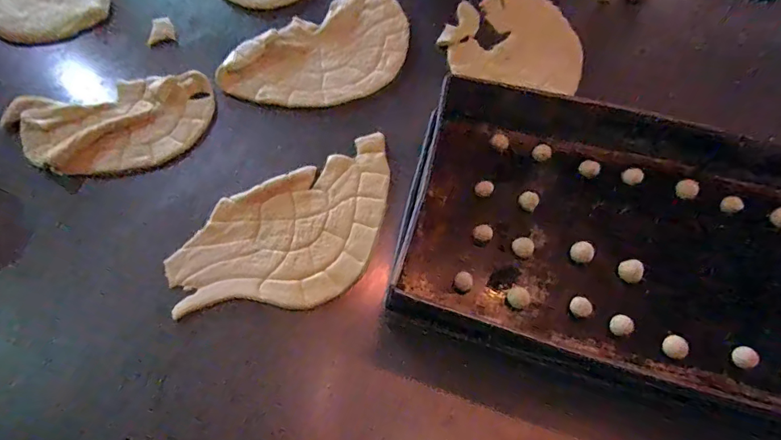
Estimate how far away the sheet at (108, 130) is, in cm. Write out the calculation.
Edges: (1, 126), (213, 95)
Actual size ~ 36.2 cm
Size in pixels = sqrt((213 - 1)**2 + (126 - 95)**2) = 214 px
Focal length ~ 450 px
Depth = focal length * actual size / size in pixels = 450 * 36.2 / 214 = 76.1 cm
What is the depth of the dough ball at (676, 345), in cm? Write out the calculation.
Edges: (661, 347), (689, 347)
Actual size ~ 3.6 cm
Size in pixels = 689 - 661 = 28 px
Depth = focal length * actual size / size in pixels = 450 * 3.6 / 28 = 57.9 cm
